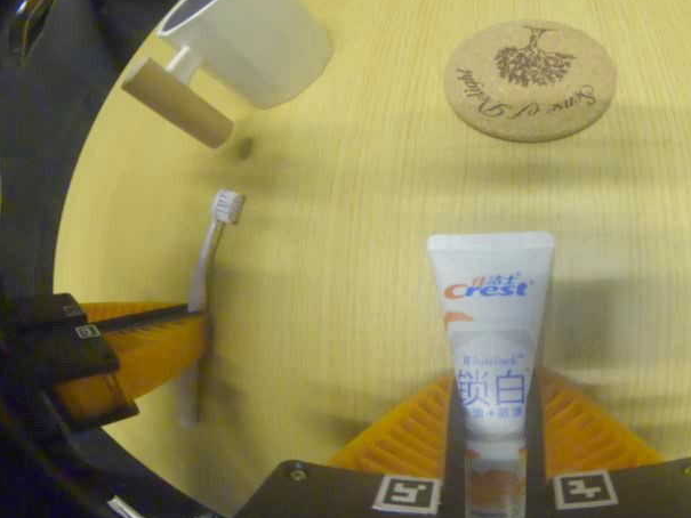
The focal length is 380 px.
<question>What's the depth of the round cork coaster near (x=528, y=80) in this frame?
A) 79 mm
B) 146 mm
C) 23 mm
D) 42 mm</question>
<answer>B</answer>
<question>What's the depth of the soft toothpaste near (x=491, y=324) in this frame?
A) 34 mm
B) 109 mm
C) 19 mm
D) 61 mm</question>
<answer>B</answer>
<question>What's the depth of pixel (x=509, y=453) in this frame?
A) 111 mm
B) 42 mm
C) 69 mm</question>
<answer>A</answer>
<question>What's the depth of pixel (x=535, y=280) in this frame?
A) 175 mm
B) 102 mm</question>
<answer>B</answer>
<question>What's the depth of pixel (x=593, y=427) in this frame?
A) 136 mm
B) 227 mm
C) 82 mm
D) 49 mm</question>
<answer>C</answer>
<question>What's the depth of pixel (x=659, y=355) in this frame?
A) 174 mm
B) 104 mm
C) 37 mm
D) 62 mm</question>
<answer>B</answer>
